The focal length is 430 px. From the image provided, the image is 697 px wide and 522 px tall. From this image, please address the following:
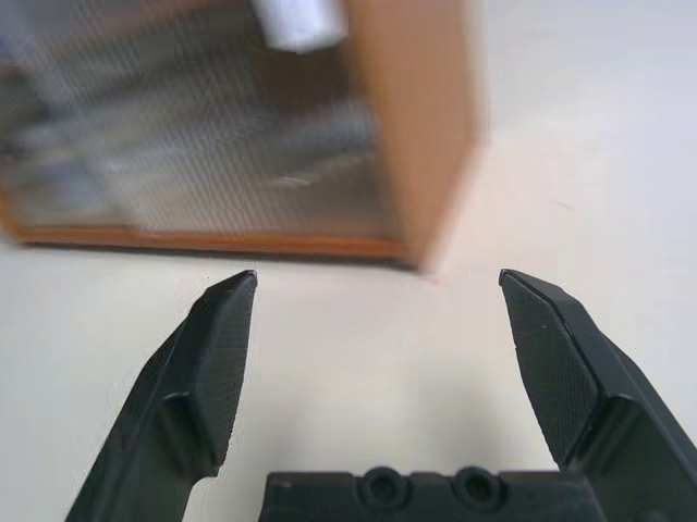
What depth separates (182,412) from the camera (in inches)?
2.66

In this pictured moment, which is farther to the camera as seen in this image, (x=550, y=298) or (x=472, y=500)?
(x=550, y=298)

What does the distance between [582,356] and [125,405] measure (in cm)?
7.4

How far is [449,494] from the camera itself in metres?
0.061

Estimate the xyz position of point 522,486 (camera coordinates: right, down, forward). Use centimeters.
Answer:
(2.6, 3.2, 6.1)

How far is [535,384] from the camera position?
8.8 cm

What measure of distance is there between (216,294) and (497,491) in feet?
0.202

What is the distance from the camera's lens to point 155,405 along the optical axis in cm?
6.4

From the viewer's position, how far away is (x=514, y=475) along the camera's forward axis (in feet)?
0.203

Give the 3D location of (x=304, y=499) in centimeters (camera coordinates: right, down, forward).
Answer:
(-0.5, 3.4, 6.0)

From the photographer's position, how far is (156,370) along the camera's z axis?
0.070m

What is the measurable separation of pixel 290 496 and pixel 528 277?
69mm

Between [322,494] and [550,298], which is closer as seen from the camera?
[322,494]

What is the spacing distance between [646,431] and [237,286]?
0.077m

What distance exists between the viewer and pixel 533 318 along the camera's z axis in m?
0.089

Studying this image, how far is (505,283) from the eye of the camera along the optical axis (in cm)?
10.4

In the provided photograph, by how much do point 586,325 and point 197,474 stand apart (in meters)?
0.074

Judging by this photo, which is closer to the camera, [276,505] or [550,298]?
[276,505]

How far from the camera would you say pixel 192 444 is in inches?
2.82

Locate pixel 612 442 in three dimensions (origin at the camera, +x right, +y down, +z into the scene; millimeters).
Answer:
(43, 29, 68)
